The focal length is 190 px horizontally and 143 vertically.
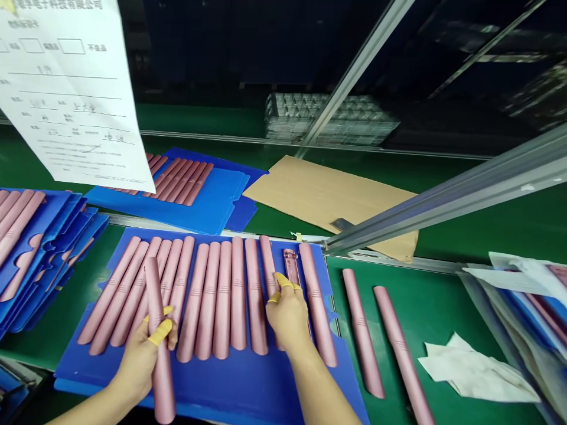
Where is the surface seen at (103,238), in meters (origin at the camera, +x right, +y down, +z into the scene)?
(-0.473, 0.104, 0.378)

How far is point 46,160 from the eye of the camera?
127mm

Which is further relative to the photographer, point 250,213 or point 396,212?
point 250,213

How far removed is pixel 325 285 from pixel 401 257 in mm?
302

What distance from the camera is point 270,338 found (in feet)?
1.231

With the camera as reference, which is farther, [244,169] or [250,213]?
[244,169]

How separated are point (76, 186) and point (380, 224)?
84.9 cm

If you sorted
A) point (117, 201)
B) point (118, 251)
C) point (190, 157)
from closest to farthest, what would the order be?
1. point (118, 251)
2. point (117, 201)
3. point (190, 157)

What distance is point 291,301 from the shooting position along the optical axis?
0.351m

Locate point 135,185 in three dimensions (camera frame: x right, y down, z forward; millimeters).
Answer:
(-169, -44, 179)

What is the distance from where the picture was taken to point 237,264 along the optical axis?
16.84 inches

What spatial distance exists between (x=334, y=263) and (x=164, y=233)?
17.83 inches

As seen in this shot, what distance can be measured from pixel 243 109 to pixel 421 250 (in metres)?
1.127

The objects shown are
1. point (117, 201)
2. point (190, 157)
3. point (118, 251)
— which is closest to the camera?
point (118, 251)

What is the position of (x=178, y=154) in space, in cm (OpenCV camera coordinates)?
(-40.3, -32.5, 67.5)

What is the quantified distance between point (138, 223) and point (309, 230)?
1.667ft

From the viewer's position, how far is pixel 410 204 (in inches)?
15.83

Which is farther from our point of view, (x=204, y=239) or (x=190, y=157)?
(x=190, y=157)

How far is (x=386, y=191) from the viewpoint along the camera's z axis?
0.872 m

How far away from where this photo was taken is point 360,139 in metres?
1.029

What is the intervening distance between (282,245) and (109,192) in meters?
0.595

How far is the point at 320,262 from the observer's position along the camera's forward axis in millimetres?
506

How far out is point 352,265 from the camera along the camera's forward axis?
612mm
